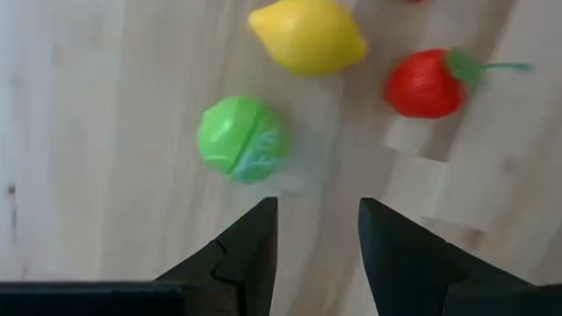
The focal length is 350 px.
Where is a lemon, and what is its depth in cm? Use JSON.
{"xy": [308, 34], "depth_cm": 16.9}
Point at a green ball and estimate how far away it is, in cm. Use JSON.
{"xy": [242, 138], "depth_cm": 18.4}
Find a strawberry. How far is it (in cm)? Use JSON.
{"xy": [425, 83], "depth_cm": 17.9}
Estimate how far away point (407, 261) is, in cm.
7.4
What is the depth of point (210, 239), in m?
0.252
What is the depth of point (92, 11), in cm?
20.9
